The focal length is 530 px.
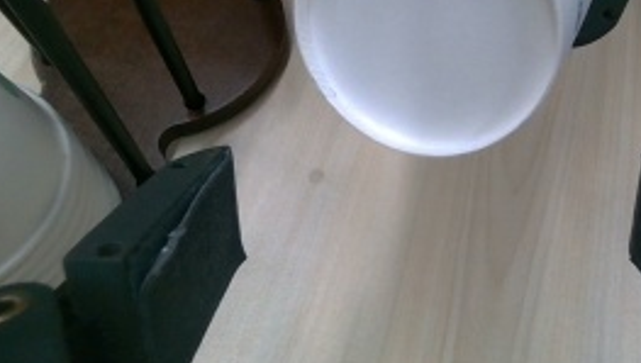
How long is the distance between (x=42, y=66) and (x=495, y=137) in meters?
0.201

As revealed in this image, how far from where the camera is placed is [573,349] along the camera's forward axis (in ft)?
0.609

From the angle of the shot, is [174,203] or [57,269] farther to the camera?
[57,269]

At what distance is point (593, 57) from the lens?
9.40 inches

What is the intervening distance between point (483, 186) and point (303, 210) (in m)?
0.074

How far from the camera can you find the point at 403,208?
211 millimetres

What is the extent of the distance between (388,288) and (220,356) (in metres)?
0.063

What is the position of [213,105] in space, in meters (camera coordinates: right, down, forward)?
(-0.043, -0.031, 0.221)

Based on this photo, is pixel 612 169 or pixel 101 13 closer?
pixel 612 169

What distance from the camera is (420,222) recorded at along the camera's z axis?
0.208 metres

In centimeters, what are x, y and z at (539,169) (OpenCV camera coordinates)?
(9.3, -0.5, 21.6)

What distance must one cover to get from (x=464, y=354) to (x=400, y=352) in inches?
0.89

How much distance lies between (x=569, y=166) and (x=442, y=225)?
0.063 meters

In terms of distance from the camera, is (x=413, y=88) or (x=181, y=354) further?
(x=413, y=88)

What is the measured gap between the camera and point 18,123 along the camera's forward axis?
14.2cm

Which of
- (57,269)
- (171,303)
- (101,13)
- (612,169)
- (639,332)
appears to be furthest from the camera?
(101,13)

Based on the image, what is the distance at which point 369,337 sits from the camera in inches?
7.53

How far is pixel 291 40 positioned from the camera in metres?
0.248

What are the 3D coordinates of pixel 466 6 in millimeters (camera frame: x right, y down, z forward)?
(27, -32, 93)

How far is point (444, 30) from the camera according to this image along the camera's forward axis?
97 mm

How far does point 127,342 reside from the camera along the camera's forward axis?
68mm

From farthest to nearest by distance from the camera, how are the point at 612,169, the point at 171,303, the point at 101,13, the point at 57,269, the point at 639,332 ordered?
1. the point at 101,13
2. the point at 612,169
3. the point at 639,332
4. the point at 57,269
5. the point at 171,303
